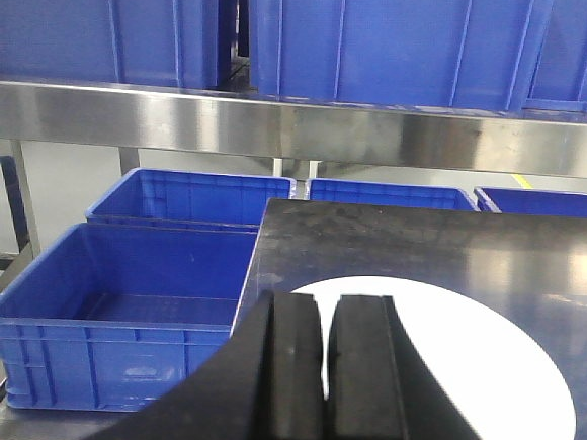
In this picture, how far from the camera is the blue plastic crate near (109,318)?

about 1006 mm

